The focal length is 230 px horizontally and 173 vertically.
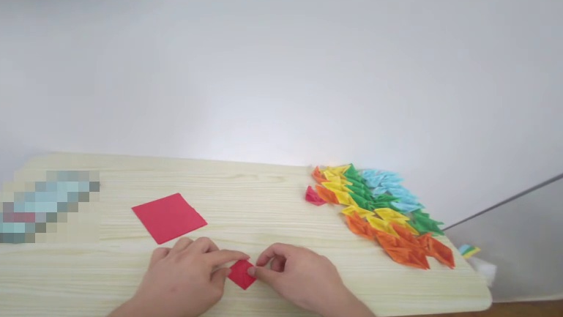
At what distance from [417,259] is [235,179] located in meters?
0.373

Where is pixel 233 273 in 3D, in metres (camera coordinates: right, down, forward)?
(-0.066, 0.215, 0.286)

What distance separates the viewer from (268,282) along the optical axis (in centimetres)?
25.6

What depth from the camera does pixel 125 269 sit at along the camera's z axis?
0.872 feet

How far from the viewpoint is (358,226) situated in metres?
0.424

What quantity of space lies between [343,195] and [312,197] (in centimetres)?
6.8

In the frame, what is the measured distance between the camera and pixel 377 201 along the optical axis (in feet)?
1.638

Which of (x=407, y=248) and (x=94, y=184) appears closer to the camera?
(x=94, y=184)

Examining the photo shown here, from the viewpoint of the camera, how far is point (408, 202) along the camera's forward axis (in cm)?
52.6

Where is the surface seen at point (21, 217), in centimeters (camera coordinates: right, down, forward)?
(-37.5, 10.8, 27.3)

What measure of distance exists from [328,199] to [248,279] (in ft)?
0.857

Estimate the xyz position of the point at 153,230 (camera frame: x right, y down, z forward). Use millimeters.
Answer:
(-195, 144, 311)

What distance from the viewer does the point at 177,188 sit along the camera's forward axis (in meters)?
0.403

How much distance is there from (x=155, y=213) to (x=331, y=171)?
387 millimetres

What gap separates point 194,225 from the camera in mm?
342

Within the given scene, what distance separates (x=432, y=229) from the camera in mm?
467

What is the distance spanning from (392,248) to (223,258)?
300 millimetres

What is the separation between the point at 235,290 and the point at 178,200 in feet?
0.709

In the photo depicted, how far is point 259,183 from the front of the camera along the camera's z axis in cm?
46.8

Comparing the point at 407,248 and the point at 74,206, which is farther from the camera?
the point at 407,248
